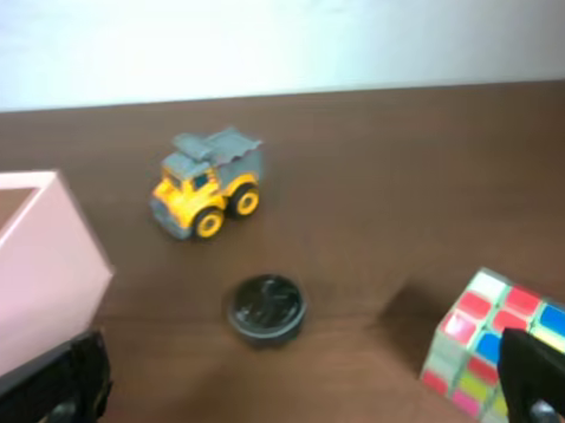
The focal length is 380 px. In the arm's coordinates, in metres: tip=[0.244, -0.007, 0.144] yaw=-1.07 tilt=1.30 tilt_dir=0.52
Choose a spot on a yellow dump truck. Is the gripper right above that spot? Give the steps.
Yellow dump truck: at (208, 183)
Going straight down, the gripper lands: below the picture
Gap right in the picture ≈ -0.081 m
Gap up in the picture ≈ 0.215 m
Picture right, in the arm's axes = (cos(yaw), sin(yaw)) = (cos(-1.07), sin(-1.07)) = (0.480, -0.877)
Picture up, in the arm's axes = (-sin(yaw), cos(yaw)) = (0.877, 0.480)
Move = gap right * picture right + gap up * picture up = -0.081 * (0.480, -0.877) + 0.215 * (0.877, 0.480) = (0.150, 0.174) m
New position = tip + move = (0.244, -0.007) + (0.150, 0.174) = (0.394, 0.167) m
Distance to move = sqrt(0.150^2 + 0.174^2) = 0.230 m
Lined up (within 0.02 m)? 0.230 >= 0.02, so no
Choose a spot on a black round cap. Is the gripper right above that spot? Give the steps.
Black round cap: at (267, 310)
Going straight down, the gripper lands: below the picture
Gap right in the picture ≈ -0.026 m
Gap up in the picture ≈ 0.104 m
Picture right, in the arm's axes = (cos(yaw), sin(yaw)) = (cos(-1.07), sin(-1.07)) = (0.480, -0.877)
Picture up, in the arm's axes = (-sin(yaw), cos(yaw)) = (0.877, 0.480)
Move = gap right * picture right + gap up * picture up = -0.026 * (0.480, -0.877) + 0.104 * (0.877, 0.480) = (0.079, 0.073) m
New position = tip + move = (0.244, -0.007) + (0.079, 0.073) = (0.323, 0.066) m
Distance to move = sqrt(0.079^2 + 0.073^2) = 0.108 m
Lined up (within 0.02 m)? 0.108 >= 0.02, so no
